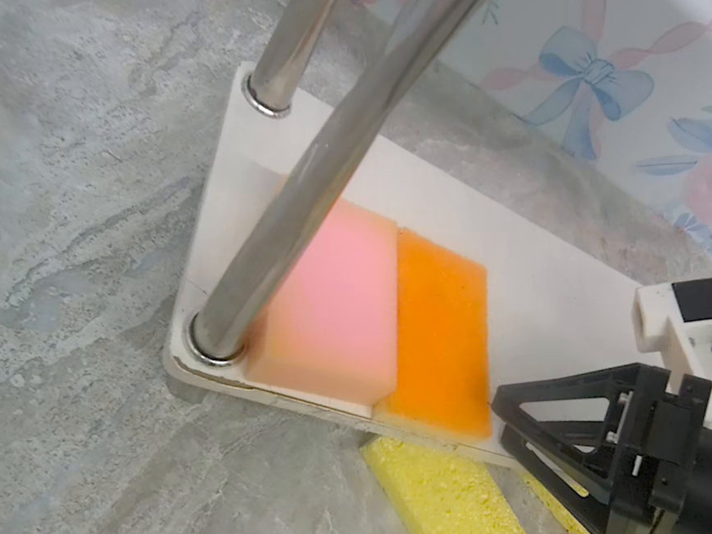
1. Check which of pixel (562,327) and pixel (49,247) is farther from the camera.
Pixel (562,327).
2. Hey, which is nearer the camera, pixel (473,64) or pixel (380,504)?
Pixel (380,504).
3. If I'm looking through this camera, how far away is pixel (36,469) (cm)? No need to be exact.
Roughly 27cm.
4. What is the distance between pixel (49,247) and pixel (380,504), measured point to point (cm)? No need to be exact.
Roughly 24cm.
